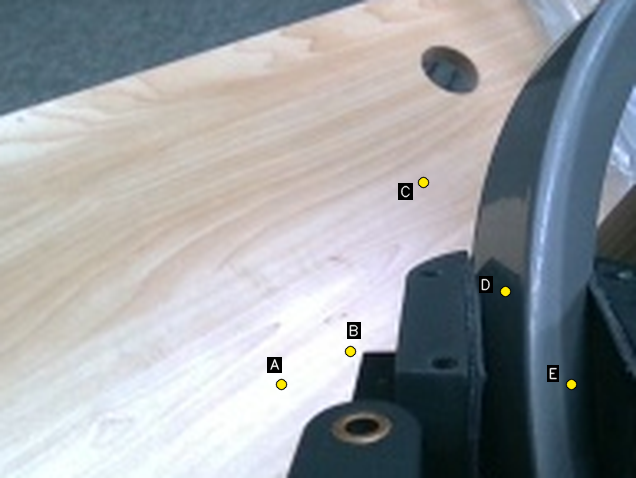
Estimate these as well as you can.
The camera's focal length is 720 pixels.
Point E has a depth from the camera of 8 centimetres.
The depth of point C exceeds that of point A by 10 centimetres.
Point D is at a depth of 9 centimetres.
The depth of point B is 42 centimetres.
